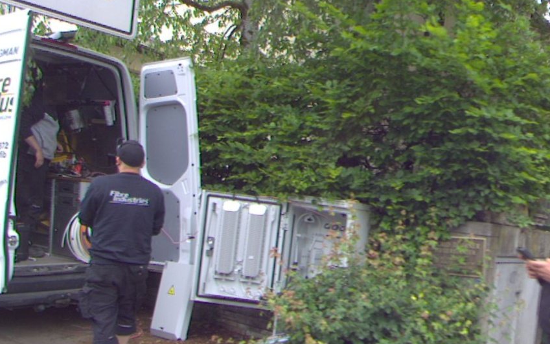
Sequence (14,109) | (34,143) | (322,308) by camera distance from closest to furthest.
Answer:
1. (322,308)
2. (14,109)
3. (34,143)

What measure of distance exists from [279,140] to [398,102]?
1.26m

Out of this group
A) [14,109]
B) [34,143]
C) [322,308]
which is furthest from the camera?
[34,143]

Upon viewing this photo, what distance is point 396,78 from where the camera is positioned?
503 centimetres

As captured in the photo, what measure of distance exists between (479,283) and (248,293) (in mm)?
2028

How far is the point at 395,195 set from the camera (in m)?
5.20

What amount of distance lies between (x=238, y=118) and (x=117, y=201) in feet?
6.91

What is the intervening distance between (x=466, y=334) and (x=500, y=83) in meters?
1.95

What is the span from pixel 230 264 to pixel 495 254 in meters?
2.27

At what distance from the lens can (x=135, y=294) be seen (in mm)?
4701

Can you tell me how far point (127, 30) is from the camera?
622 centimetres

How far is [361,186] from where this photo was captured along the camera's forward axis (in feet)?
17.6

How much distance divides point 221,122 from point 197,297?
1.66m

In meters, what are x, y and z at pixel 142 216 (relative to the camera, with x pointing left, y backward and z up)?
(0.87, -4.60, -0.30)

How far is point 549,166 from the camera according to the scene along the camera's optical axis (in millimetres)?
5110

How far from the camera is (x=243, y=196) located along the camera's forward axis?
5.83 m

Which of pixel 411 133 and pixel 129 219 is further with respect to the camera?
pixel 411 133

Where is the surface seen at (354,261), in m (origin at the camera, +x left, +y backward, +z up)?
(-0.62, -4.97, -0.67)

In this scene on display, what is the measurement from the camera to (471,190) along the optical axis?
492 cm

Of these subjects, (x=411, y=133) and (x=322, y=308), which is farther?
(x=411, y=133)

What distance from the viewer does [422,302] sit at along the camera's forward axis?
4375 mm

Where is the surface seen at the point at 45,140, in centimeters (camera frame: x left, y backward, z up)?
(215, -683, 27)
